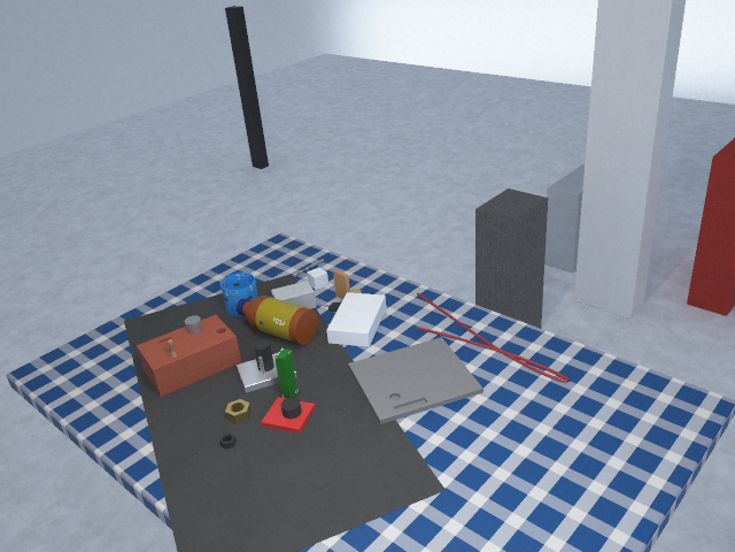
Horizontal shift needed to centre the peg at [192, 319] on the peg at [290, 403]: 238 millimeters
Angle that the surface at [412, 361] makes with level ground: 0°
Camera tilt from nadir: 60°
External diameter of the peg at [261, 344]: 26 millimeters
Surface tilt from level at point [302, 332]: 90°
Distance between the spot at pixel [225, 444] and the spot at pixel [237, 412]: 57 millimeters
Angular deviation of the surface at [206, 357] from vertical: 0°
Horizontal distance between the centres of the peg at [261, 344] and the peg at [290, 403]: 120 millimeters
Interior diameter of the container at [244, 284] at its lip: 60 millimeters
